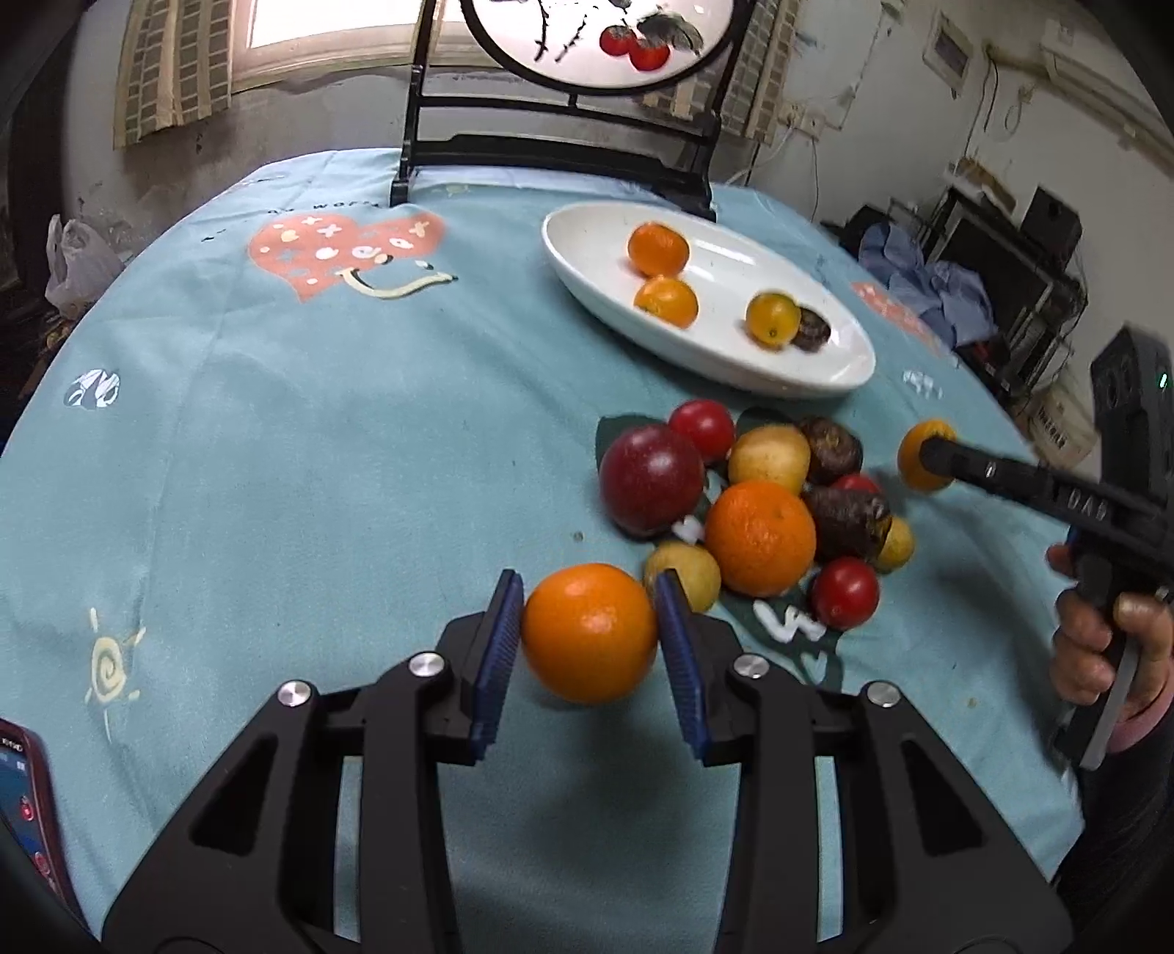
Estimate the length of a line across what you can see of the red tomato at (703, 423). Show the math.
Physical span ≈ 2.9 cm
Opposite edges: (683, 404), (730, 450)
Apparent span = √((730 - 683)² + (450 - 404)²) = 66 px
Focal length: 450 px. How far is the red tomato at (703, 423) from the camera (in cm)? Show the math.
Depth = focal length · physical span / apparent span = 450 · 2.9 / 66 = 19.8 cm
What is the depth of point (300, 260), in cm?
23.9
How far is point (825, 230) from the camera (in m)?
1.127
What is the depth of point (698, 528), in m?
0.180
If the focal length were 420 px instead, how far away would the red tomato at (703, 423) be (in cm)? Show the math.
Depth = focal length · physical span / apparent span = 420 · 2.9 / 66 = 18.5 cm
